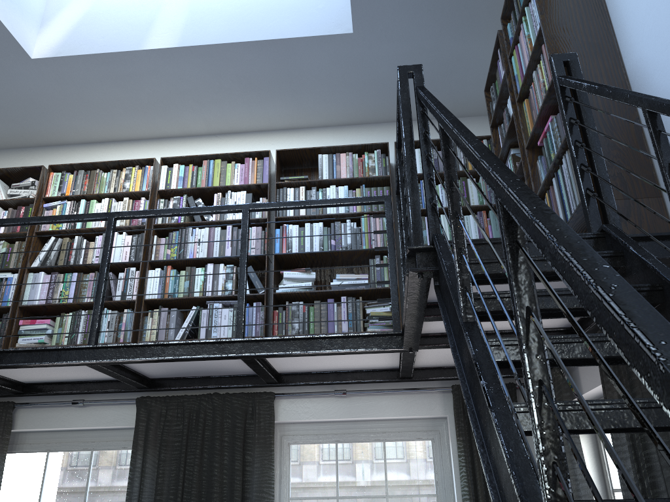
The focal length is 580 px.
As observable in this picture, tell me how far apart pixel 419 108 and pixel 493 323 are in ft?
4.54

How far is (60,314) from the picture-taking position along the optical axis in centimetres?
422

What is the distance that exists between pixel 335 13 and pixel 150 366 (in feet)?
8.56

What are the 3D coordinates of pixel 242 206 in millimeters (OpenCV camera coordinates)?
(-557, -130, 3486)

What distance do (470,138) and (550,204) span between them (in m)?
1.53

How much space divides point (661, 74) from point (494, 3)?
1.79 meters

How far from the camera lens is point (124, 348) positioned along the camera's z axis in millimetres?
3183

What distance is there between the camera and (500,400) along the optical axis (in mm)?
1088

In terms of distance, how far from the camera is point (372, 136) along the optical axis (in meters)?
4.73

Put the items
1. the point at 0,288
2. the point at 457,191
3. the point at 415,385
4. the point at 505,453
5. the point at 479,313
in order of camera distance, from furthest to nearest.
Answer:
the point at 0,288 > the point at 415,385 > the point at 479,313 > the point at 457,191 > the point at 505,453

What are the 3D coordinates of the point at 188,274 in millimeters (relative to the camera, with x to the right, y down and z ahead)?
(-1031, 326, 4070)

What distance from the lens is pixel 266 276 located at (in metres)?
3.98

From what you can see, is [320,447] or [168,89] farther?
[168,89]

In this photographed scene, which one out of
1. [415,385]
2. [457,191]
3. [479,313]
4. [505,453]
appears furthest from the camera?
[415,385]

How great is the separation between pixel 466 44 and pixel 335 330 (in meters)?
2.13

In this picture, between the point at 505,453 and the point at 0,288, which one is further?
the point at 0,288

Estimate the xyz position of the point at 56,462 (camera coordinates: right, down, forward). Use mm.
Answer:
(-1919, 1619, 3996)

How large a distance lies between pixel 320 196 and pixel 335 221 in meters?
0.24

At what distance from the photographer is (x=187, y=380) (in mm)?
3958

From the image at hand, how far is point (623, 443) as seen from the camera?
2.32 metres

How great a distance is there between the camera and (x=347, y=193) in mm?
4215

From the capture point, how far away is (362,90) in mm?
4390

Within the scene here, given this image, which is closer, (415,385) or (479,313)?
(479,313)
